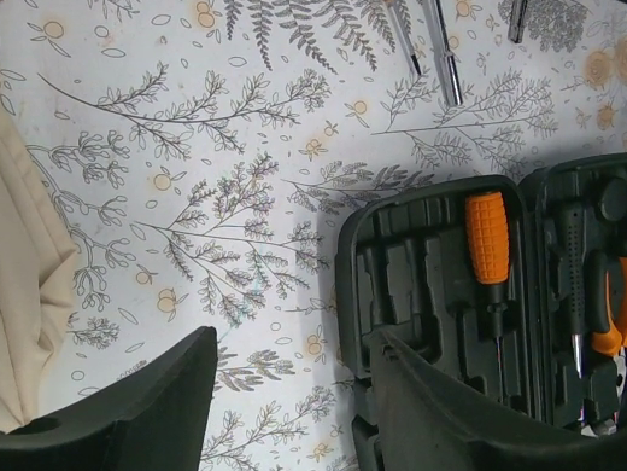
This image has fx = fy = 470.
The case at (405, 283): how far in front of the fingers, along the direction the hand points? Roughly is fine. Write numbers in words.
Eleven centimetres.
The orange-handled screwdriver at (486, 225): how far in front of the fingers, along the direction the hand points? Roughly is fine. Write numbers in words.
Fifteen centimetres.
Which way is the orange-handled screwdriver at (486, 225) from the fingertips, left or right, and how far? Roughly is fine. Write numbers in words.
Thirteen centimetres to the right.
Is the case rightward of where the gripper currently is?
Yes.
